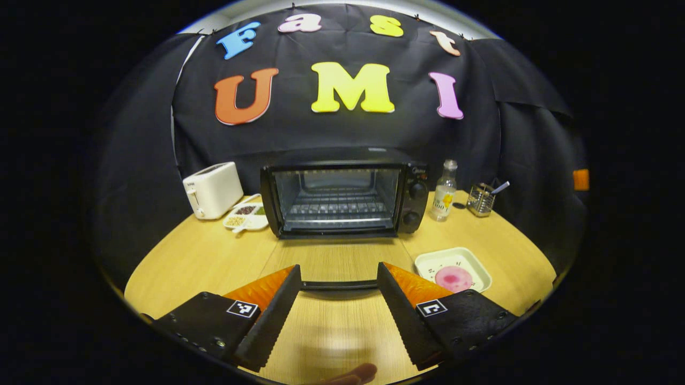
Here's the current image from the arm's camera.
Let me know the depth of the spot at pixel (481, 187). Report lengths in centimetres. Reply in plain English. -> The camera is separated from the spot at pixel (481, 187) by 45.3cm.
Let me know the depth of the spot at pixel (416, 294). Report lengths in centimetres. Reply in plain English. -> The camera is separated from the spot at pixel (416, 294) by 8.2cm.
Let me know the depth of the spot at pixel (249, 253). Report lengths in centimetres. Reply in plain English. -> The camera is separated from the spot at pixel (249, 253) by 33.5cm.
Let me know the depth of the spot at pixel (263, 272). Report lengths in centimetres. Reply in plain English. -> The camera is separated from the spot at pixel (263, 272) by 28.2cm.
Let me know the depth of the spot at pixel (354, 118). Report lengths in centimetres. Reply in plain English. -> The camera is separated from the spot at pixel (354, 118) by 67.6cm.
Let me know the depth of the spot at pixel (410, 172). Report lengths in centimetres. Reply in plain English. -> The camera is separated from the spot at pixel (410, 172) by 31.2cm.
